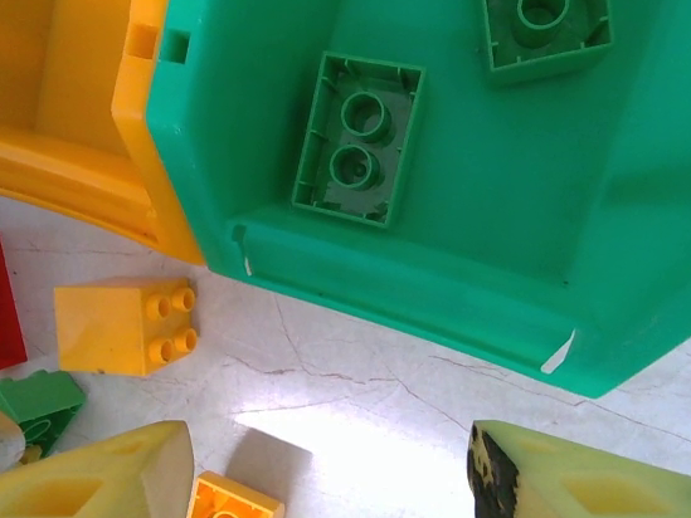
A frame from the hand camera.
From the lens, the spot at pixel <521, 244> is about 6.4 inches away.
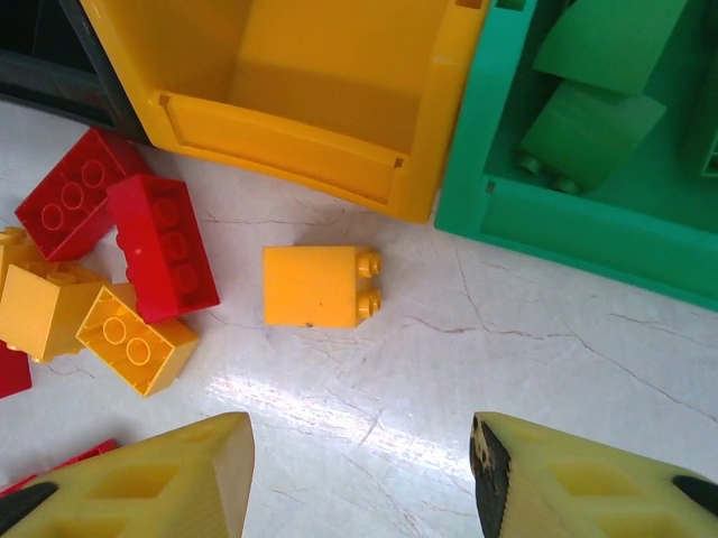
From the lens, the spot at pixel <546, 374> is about 7.2 inches away.
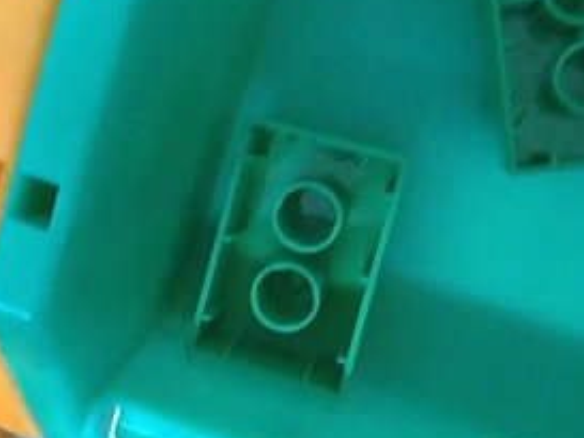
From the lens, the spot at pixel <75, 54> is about 4.3 inches away.
